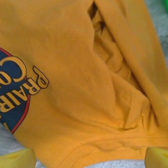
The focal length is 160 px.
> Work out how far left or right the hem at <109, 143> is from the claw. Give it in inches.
Right: 1.2 inches
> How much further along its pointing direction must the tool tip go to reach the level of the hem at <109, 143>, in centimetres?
Roughly 11.0 centimetres
